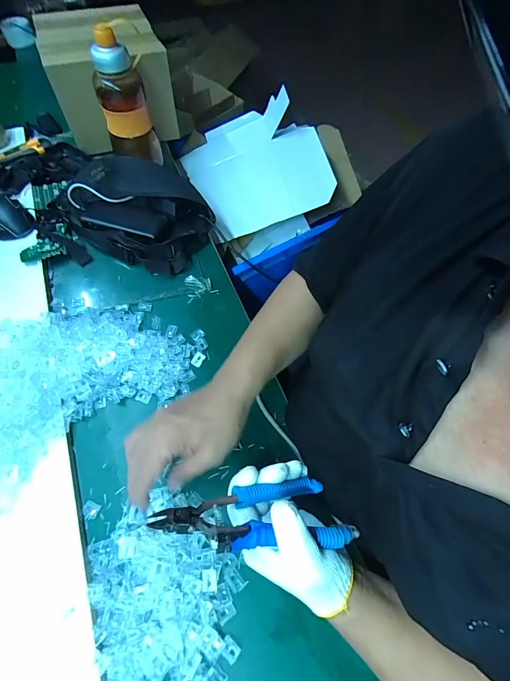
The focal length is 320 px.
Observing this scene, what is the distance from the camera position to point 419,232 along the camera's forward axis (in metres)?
0.24

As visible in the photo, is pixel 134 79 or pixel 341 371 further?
pixel 134 79

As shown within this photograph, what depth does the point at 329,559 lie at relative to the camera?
0.954 feet

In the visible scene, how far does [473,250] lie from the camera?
20.4 centimetres

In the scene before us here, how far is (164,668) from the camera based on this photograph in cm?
31.9

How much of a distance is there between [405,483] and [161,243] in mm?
512

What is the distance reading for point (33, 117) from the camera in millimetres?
740

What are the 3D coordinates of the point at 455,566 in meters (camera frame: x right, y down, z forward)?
(0.132, 0.148, 0.212)

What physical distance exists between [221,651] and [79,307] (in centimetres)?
49.5

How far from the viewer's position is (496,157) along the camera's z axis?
0.21 meters

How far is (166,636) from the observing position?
328 mm

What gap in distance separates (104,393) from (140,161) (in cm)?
43.1

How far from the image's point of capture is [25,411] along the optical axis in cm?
41.0

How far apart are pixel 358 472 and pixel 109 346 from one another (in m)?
0.37

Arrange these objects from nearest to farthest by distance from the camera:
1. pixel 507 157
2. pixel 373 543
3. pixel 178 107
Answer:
pixel 507 157 → pixel 373 543 → pixel 178 107

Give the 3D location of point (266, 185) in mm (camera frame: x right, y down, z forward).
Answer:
(32, -420, 876)

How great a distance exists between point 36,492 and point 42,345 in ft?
0.62

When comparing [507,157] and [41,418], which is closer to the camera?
[507,157]

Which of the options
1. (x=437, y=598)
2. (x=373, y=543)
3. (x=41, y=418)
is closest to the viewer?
(x=437, y=598)

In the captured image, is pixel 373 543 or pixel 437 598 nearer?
pixel 437 598

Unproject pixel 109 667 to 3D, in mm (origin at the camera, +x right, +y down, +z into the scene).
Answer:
(-145, 324, 320)

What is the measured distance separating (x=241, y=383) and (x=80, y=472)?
0.819 feet

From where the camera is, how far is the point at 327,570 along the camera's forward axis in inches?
11.19
